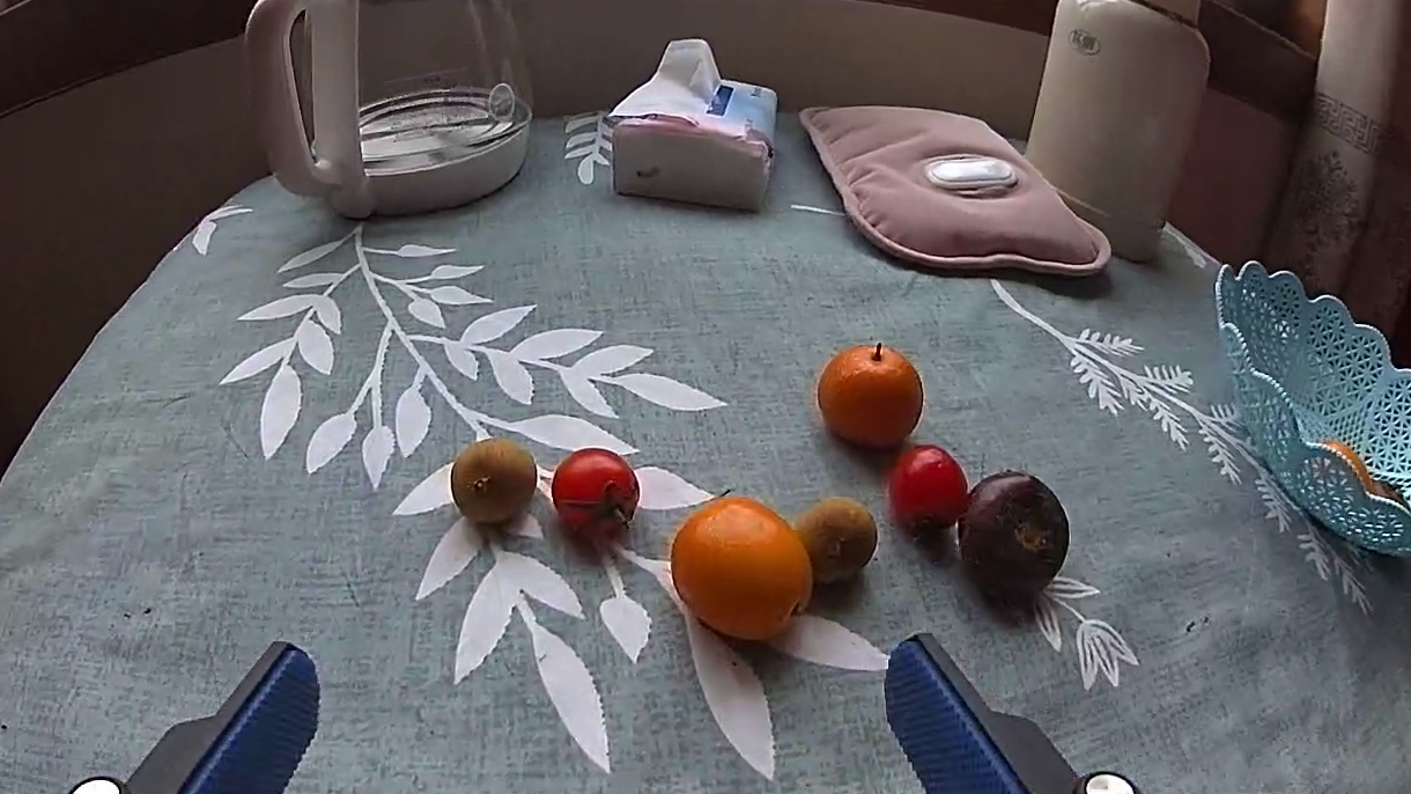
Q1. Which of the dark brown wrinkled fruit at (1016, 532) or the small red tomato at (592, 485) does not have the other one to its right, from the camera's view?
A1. the dark brown wrinkled fruit

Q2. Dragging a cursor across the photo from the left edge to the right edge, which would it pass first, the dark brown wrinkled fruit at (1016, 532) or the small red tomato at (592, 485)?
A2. the small red tomato

